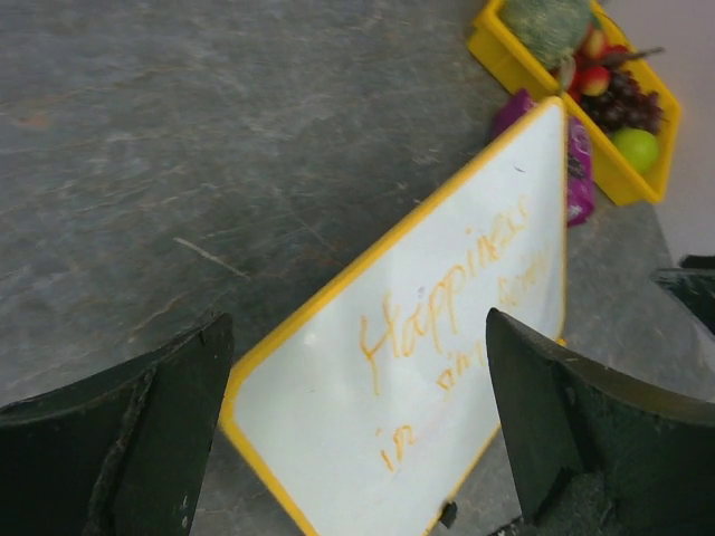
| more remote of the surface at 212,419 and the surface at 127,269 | the surface at 127,269 |
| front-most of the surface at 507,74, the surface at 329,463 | the surface at 329,463 |
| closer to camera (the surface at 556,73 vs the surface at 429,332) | the surface at 429,332 |
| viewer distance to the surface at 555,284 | 0.452 m |
